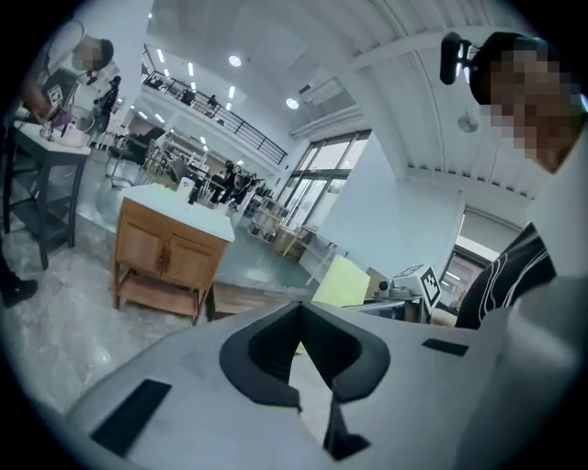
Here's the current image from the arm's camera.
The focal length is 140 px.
- How far is pixel <284, 167> from me, looking through this camera? Report lengths in meters.
- 5.77 meters
- Work out how much farther pixel <260, 228> lies from the camera than pixel <396, 242> does. Report lengths in meters.
- 1.10 meters
- How much distance lies between pixel <271, 232> and pixel <260, 228>, point to point? Report lengths in meters.
- 0.27 meters
- What's the depth to pixel <221, 272>? Report lengths in meters.
- 1.16 meters
- What is the distance between the camera and pixel <283, 139>? Report lengths in meters.
- 5.54 meters
